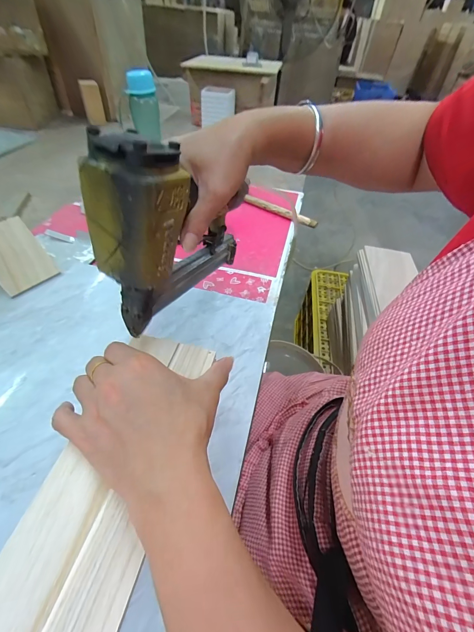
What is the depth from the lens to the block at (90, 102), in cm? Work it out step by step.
Edges: (87, 79), (98, 125)
Physical size parallel to the image plane ≈ 19.4 cm
Size in the image = √((98 − 87)² + (125 − 79)²) = 47 px
Focal length ≈ 290 px
Depth = focal length × physical size ÷ size in the image = 290 × 19.4 ÷ 47 = 119.7 cm
